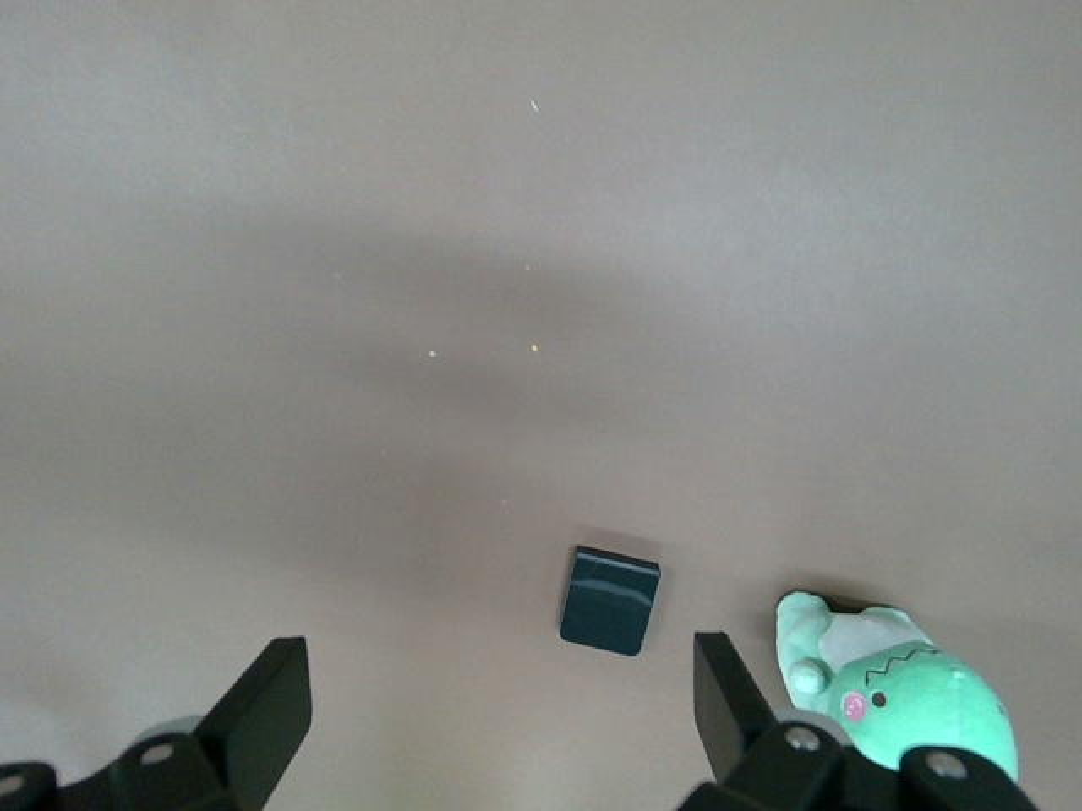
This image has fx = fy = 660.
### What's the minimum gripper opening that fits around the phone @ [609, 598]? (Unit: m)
0.072 meters

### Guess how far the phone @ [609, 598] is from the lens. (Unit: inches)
21.5 inches

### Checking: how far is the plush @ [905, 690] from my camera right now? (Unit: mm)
378 millimeters

